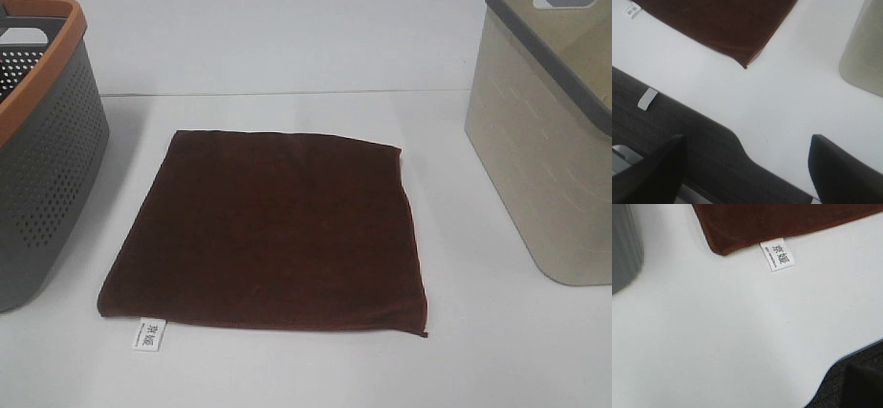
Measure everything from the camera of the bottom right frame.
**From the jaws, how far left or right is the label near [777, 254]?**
From here, 7.7 cm right.

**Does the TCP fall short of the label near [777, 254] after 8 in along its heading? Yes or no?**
yes

